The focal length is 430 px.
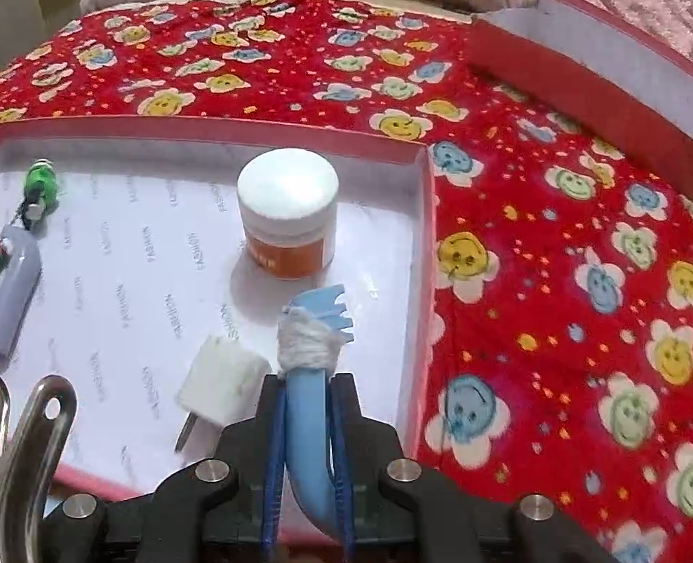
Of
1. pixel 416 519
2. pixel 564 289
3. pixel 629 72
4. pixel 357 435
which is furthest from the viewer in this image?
pixel 629 72

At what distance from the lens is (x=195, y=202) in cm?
21.5

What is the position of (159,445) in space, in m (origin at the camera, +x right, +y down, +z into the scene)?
(-0.073, 0.066, 0.151)

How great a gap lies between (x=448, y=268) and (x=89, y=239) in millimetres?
184

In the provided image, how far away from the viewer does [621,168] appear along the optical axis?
0.280 metres

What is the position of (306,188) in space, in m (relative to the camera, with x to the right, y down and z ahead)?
(-0.015, -0.036, 0.166)

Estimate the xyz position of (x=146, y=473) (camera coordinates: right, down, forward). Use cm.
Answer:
(-7.7, 7.6, 14.5)

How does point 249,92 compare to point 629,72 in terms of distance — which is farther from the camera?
point 629,72

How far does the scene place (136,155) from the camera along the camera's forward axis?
0.221 meters

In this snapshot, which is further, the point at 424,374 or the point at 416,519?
the point at 424,374

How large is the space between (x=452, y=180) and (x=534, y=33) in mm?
329

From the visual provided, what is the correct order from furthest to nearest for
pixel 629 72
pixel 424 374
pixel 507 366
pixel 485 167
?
pixel 629 72 > pixel 485 167 > pixel 507 366 > pixel 424 374

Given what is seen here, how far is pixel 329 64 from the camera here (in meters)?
0.334

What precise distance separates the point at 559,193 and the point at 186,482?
251 mm

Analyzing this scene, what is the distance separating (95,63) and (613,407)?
474mm

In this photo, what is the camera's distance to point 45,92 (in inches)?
11.00

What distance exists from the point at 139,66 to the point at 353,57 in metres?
0.190

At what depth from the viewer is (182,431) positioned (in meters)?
0.153

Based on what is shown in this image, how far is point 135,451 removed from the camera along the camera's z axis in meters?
0.148

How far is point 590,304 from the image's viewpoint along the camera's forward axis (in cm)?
20.0

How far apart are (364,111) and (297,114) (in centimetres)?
4.4

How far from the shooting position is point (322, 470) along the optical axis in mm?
104

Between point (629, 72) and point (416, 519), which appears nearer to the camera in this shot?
point (416, 519)
